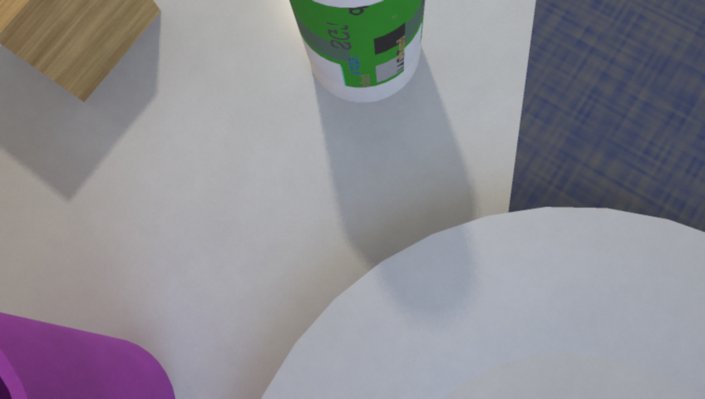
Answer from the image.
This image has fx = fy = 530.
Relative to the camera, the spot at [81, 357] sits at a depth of one hundred forty-six millimetres.
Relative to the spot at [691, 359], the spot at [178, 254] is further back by thirty-one millimetres.
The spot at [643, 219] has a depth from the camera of one hundred ninety millimetres.
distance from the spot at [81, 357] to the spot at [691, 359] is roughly one hundred ninety-nine millimetres
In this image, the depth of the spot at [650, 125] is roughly two hundred fifteen millimetres.
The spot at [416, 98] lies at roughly two hundred twenty-four millimetres from the camera.
